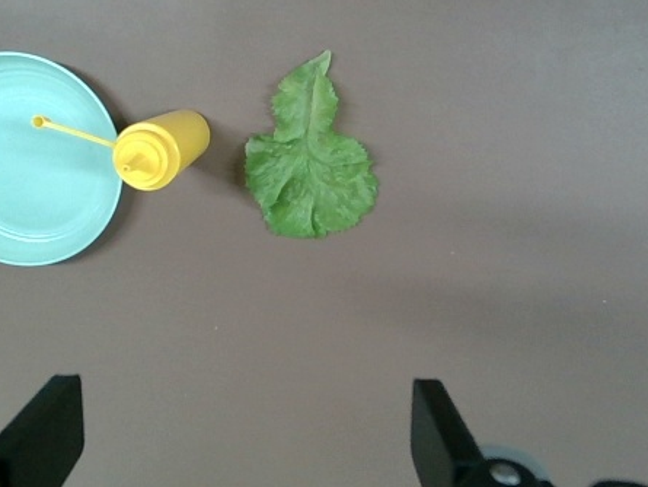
(1) Are the gripper and the lettuce near (x=309, y=168) aligned to within 2 cm? Format: JSON
Solution: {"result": false}
(2) Find the distance between the lettuce near (x=309, y=168) and the camera. Answer in cm. Format: JSON
Solution: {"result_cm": 52.0}
